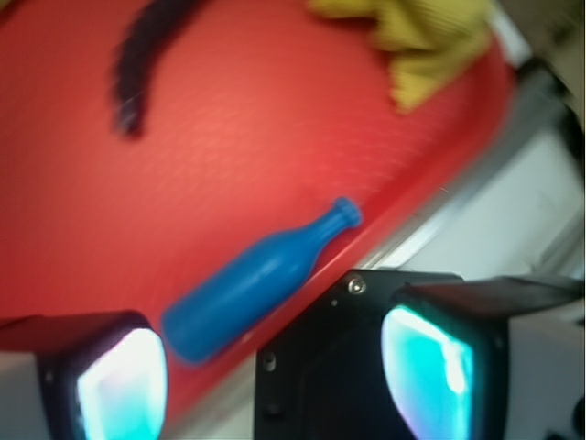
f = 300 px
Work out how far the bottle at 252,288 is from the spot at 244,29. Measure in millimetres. roughly 143mm
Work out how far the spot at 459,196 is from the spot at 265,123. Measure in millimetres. roughly 123mm
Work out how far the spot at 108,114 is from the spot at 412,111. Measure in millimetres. roughly 174mm
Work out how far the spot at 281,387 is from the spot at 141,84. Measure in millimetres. roughly 176mm
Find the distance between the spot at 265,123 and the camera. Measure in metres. roughly 0.169m
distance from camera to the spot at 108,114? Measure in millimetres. roughly 162mm
